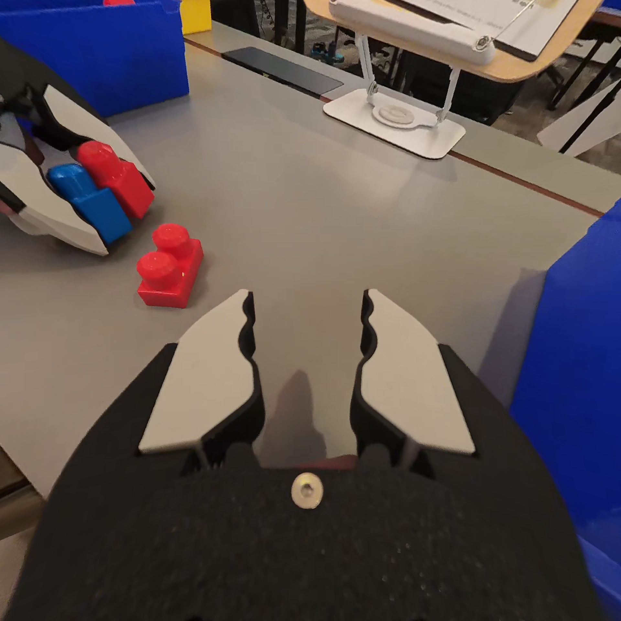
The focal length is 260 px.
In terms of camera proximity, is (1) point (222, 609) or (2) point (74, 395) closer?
(1) point (222, 609)

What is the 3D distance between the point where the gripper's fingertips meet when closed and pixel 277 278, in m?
0.107

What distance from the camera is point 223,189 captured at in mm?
307

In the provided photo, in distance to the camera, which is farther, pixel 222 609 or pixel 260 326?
pixel 260 326

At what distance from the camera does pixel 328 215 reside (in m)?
0.303

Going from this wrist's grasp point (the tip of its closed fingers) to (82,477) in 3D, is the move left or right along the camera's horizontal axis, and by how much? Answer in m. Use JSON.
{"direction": "left", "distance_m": 0.047}

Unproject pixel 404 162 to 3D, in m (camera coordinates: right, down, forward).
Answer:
(0.141, -0.221, 0.390)

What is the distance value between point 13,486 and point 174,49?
53.0 centimetres

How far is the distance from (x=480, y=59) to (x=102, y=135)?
0.396m

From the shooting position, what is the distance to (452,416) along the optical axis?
0.067 metres

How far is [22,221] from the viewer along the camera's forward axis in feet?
0.672

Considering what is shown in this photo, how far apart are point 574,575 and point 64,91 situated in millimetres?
361

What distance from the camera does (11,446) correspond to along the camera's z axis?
6.06 inches

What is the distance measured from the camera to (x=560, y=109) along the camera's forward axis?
110.54 inches

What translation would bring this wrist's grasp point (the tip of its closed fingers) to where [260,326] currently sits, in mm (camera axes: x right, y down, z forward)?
(-41, 22, 72)

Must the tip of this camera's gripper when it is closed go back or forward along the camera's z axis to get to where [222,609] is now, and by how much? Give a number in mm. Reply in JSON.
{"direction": "back", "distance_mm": 107}

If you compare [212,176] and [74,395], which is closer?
[74,395]

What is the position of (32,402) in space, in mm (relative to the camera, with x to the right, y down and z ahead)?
(-179, 59, 168)

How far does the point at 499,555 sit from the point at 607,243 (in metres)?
0.271

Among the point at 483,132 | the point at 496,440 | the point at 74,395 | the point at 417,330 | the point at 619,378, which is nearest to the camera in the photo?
the point at 496,440

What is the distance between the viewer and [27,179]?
0.596 feet

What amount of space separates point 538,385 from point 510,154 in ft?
1.479

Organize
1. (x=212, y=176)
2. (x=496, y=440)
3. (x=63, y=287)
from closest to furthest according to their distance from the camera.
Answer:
1. (x=496, y=440)
2. (x=63, y=287)
3. (x=212, y=176)

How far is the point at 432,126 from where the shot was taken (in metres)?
0.454

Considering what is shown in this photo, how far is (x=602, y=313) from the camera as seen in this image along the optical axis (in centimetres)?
15.8

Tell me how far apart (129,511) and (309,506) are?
0.112ft

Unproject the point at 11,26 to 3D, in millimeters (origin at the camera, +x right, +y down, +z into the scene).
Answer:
(-293, -278, 256)
